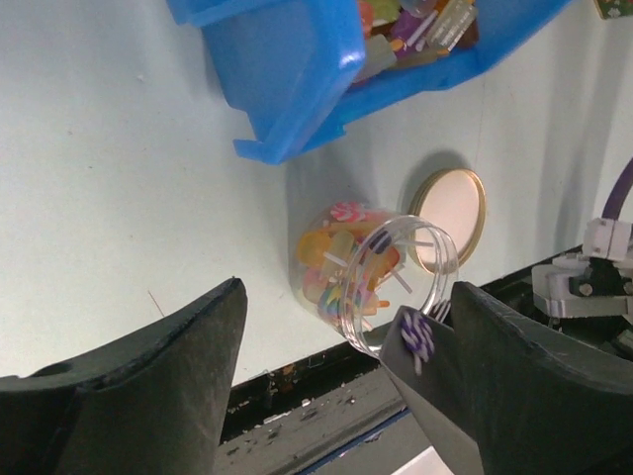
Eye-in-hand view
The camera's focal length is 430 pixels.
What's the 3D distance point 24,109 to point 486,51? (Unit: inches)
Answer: Approximately 8.5in.
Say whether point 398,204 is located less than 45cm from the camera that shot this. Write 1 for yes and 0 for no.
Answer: 1
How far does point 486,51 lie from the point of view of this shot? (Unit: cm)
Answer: Approximately 22.3cm.
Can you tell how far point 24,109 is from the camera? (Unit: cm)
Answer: Approximately 17.1cm.
